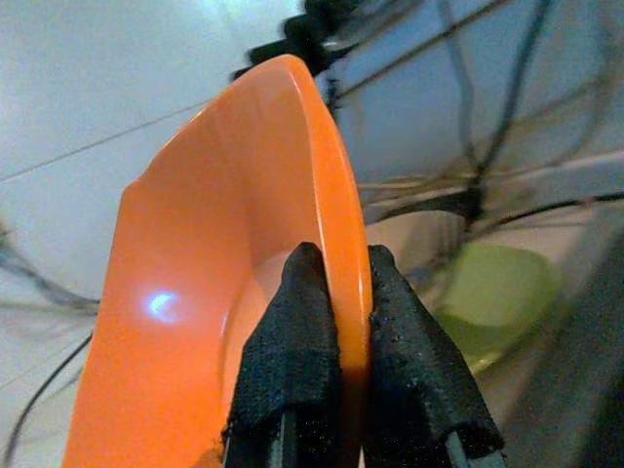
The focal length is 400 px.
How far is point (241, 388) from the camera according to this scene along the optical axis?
0.196ft

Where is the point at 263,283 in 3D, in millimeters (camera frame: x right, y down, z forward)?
(-24, 26, 197)

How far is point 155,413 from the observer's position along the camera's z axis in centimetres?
20.7

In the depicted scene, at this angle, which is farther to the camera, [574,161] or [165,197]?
[574,161]

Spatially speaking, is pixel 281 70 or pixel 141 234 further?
pixel 141 234

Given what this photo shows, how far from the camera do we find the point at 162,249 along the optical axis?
23.0cm

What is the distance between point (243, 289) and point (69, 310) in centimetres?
55.3

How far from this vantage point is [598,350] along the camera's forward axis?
0.219 metres

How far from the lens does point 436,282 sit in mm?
332

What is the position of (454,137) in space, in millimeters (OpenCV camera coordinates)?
(158, -104, 427)

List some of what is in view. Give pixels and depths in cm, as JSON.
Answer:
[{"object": "smooth orange plastic plate", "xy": [234, 284], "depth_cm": 21.9}]

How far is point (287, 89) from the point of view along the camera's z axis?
11.8cm

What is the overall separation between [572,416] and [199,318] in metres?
0.203

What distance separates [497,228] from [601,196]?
90mm

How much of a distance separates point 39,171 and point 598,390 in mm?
744

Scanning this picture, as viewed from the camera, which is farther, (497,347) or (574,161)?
(574,161)

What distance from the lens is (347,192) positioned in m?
0.080

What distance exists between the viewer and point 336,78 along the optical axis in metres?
0.483
